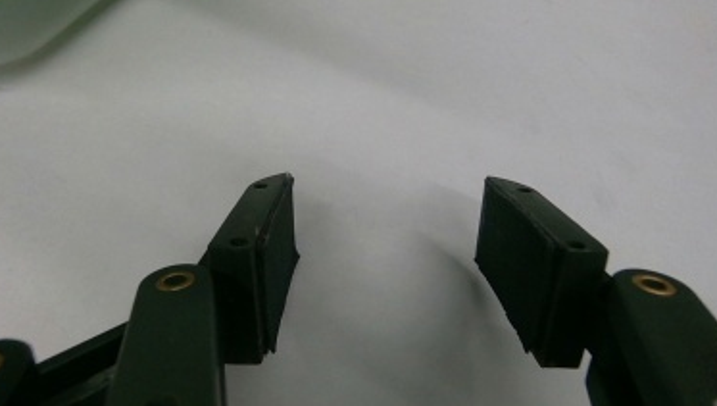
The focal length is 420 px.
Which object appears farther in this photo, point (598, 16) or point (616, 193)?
point (598, 16)

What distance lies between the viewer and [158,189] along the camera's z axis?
11.1 centimetres

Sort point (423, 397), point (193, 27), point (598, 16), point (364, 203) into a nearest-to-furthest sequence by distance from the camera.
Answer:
point (423, 397), point (364, 203), point (193, 27), point (598, 16)

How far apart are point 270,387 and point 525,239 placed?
0.202 ft

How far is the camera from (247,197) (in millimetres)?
83

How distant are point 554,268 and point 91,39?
0.499 feet

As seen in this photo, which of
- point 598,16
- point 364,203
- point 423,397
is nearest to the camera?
point 423,397

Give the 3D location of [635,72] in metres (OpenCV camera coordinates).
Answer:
(0.111, -0.052, 0.167)

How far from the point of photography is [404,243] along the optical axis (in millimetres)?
114

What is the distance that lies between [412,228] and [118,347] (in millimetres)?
76

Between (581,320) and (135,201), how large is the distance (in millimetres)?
105

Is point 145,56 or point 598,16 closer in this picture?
point 145,56

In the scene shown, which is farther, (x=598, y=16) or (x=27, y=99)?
(x=598, y=16)

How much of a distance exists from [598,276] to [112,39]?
154 millimetres

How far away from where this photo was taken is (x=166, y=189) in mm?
112

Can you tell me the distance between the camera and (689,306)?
5.9cm

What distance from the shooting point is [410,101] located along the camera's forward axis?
0.463 ft

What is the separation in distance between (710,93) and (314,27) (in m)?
0.159

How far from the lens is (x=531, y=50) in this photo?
164 mm

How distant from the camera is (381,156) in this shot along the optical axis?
12.8 centimetres

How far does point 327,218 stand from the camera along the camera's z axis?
0.114 meters

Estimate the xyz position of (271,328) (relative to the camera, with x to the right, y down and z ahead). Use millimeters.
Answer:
(-15, 22, 73)

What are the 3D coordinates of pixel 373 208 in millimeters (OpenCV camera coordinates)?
(4, 2, 118)
